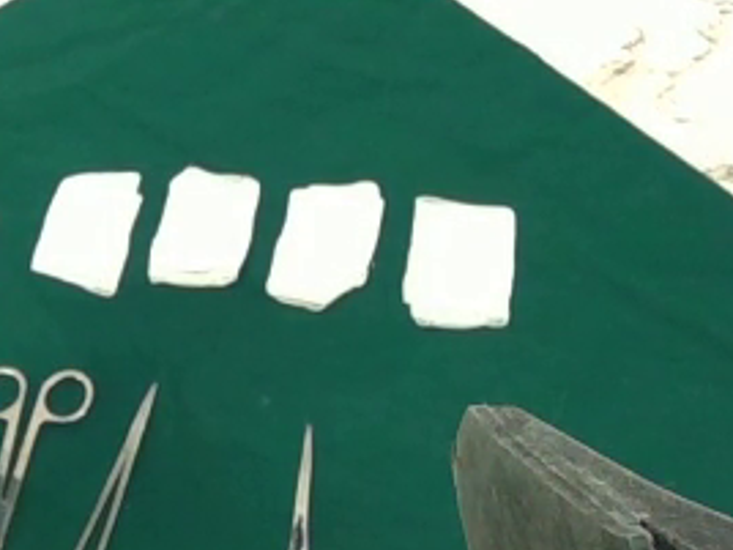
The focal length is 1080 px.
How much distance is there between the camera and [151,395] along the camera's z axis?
500 mm

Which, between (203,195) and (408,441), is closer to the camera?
(408,441)

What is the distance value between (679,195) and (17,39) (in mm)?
390

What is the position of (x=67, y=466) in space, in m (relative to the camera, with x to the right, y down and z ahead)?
(-0.138, 0.089, 0.482)

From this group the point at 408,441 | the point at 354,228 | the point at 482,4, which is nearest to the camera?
the point at 408,441

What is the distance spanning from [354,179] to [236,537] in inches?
7.94

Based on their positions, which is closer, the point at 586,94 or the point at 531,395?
the point at 531,395

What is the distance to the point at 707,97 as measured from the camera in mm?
589

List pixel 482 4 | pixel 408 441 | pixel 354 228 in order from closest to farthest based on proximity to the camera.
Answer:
1. pixel 408 441
2. pixel 354 228
3. pixel 482 4

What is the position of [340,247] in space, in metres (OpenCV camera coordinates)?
(-0.014, -0.013, 0.542)

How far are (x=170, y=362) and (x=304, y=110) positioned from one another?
0.17 meters

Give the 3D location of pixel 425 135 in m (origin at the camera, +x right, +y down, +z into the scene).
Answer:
(0.029, -0.073, 0.584)

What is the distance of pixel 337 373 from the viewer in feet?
1.65

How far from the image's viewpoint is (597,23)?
62.7 cm

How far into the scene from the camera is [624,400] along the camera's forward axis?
489 mm

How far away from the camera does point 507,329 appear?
0.51m

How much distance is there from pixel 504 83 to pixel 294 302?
0.579 ft

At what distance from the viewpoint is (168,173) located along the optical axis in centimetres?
57.9

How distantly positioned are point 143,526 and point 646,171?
0.30 m

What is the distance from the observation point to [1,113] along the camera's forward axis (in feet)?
2.00

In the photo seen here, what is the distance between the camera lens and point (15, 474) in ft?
1.57

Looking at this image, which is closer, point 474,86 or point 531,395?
point 531,395

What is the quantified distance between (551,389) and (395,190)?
134mm
